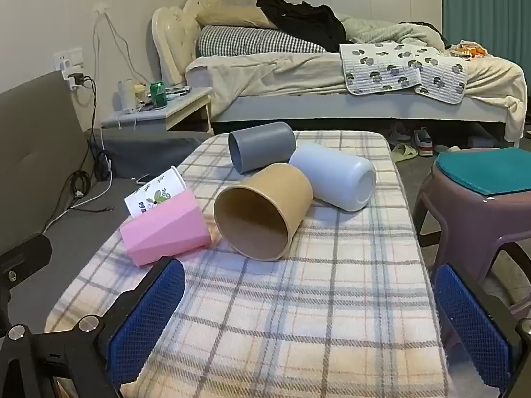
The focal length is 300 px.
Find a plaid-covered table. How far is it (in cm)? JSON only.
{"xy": [312, 334], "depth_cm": 22.3}
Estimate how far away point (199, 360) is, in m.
0.198
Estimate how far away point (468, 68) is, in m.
1.372
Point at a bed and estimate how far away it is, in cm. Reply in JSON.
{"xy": [336, 75], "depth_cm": 149.6}
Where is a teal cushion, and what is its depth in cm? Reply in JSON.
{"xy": [497, 171], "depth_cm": 53.7}
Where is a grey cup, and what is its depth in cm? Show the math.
Location: (261, 143)
Edges: (230, 155), (295, 138)
Span in pixels = sqrt((295 - 230)**2 + (155 - 138)**2) = 67 px
Real span ~ 11.7 cm
Depth = focal length * real span / span in pixels = 300 * 11.7 / 67 = 52.4 cm
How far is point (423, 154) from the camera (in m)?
1.684
